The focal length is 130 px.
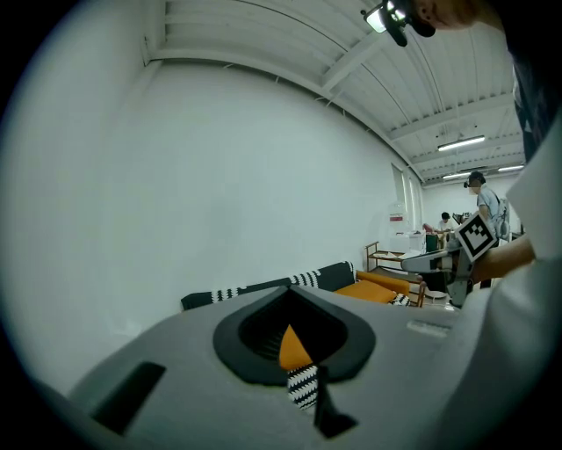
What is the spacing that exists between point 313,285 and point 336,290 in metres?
0.281

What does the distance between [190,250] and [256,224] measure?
1.637 feet

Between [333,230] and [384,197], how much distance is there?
4.791ft

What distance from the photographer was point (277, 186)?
1.060 meters

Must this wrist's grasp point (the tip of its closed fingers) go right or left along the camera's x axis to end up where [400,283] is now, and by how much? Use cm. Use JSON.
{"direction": "right", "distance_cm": 99.7}

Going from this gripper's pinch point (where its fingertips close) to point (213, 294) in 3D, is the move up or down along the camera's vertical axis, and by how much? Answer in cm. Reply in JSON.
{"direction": "down", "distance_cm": 43.2}

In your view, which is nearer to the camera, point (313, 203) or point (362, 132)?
point (313, 203)

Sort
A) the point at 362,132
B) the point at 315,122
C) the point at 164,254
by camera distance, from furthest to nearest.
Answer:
the point at 362,132, the point at 315,122, the point at 164,254

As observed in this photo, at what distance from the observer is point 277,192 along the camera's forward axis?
3.473 feet

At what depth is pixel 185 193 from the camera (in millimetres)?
755

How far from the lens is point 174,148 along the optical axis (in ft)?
2.322

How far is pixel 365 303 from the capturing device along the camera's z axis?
7.0cm

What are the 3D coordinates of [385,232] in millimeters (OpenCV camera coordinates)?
(1708, 179, 1913)

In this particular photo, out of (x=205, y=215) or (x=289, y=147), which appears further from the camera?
(x=289, y=147)

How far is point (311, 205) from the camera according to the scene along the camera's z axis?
3.964 ft

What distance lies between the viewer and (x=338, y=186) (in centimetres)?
139.5

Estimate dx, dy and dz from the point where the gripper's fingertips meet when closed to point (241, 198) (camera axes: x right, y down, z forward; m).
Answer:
(-0.317, -0.226, 0.820)

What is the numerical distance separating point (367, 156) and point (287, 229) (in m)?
1.834

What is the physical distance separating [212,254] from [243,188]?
1.698ft

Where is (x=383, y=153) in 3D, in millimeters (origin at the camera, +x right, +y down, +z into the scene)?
(2004, -1392, 2145)

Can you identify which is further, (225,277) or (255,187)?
(255,187)

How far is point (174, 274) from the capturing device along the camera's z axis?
69.0cm

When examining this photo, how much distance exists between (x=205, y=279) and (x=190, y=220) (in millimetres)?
410

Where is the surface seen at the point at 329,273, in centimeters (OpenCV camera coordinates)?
(43.2, 49.7, 118.3)

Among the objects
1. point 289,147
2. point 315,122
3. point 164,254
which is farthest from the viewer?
point 315,122

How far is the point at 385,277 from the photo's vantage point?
40.48 inches

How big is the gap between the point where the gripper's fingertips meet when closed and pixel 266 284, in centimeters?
94.4
